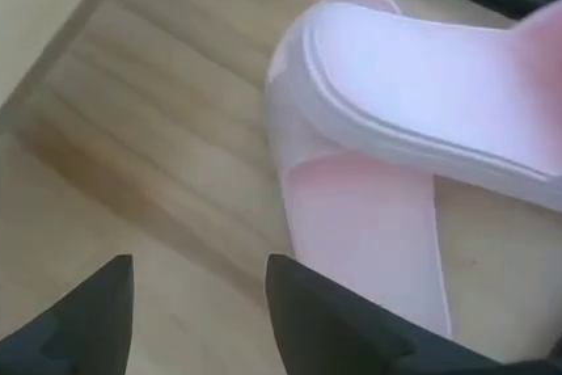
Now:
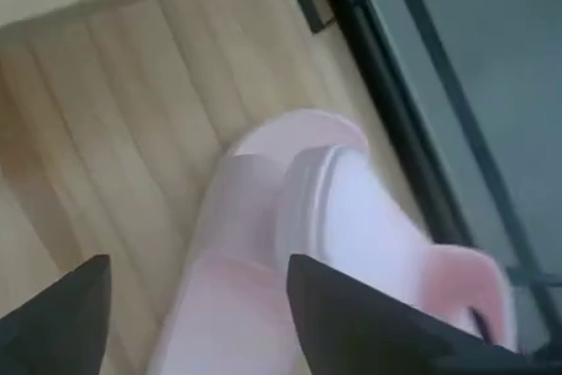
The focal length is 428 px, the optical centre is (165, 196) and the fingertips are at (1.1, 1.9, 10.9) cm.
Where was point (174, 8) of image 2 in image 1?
[150, 9]
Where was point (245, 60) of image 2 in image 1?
[241, 12]
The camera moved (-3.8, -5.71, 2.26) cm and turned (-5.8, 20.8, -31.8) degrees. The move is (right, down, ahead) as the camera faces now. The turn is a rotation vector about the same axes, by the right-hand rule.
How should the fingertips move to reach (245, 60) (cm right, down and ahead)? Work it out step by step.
Match in image 1: (241, 12)
Lens distortion: small
Without the rotation = (241, 12) rotated by (5.8, -20.8, 31.8) degrees = (190, -4)
Disparity in y = -4 - 60 = -64 px
Pixels from centre = -4 - 196 = -200 px
Depth = (focal length × move down - pixels from centre × move ahead) / disparity = (428 × (-5.71) - (-200) × 2.26) / (-64) = (-2443.88 - (-452)) / (-64) = -1991.88 / (-64) = 31.1 cm
Right of the camera = (x - centre x) × depth / focal length = (245 - 165) × 31.1 / 428 = 5.8 cm
Down from the camera = (y - centre y) × depth / focal length = (60 - 196) × 31.1 / 428 = -9.9 cm
From the fingertips = (right, down, depth) - fingertips = (5.8, -9.9, 31.1) - (1.1, 1.9, 10.9) = (4.7, -11.8, 20.2) cm
Between the fingers? no
